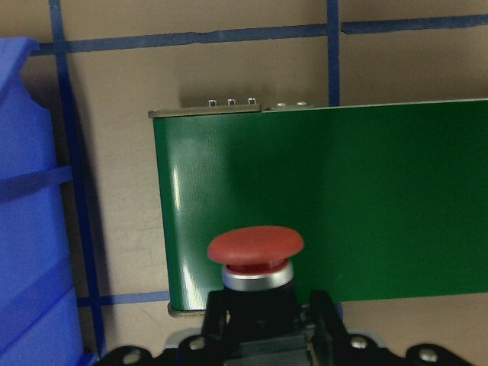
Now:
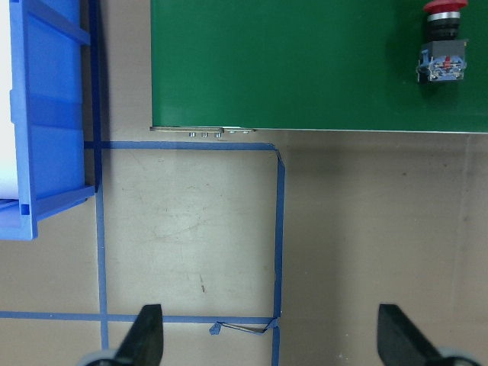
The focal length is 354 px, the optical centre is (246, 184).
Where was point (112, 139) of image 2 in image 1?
[114, 293]
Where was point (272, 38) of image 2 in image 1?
[331, 183]
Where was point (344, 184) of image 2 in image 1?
[416, 323]
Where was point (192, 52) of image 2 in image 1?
[219, 210]
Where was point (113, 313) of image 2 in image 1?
out of view
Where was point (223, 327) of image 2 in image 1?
out of view
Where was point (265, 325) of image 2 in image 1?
out of view
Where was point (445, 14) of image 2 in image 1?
out of view
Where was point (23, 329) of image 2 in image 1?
out of view
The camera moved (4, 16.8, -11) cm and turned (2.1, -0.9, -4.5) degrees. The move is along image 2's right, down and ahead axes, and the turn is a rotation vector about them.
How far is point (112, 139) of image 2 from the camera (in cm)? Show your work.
Match in image 1: (114, 293)
Lens distortion: small
Corrected for the turn = (114, 293) rotated by (-2.1, 0.9, 4.5) degrees = (110, 296)
Disparity in y = 296 − 139 = 157 px
Pixels from centre = 296 − 184 = 112 px
Depth = (focal length × move down − pixels from centre × move ahead) / disparity = (354 × 16.8 − 112 × (-11)) / 157 = (5947.2 − (-1232)) / 157 = 7179.2 / 157 = 45.7 cm
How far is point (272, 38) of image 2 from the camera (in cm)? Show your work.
Match in image 1: (331, 183)
Lens distortion: small
Corrected for the turn = (331, 183) rotated by (-2.1, 0.9, 4.5) degrees = (336, 203)
Disparity in y = 203 − 38 = 165 px
Pixels from centre = 203 − 184 = 19 px
Depth = (focal length × move down − pixels from centre × move ahead) / disparity = (354 × 16.8 − 19 × (-11)) / 165 = (5947.2 − (-209)) / 165 = 6156.2 / 165 = 37.3 cm
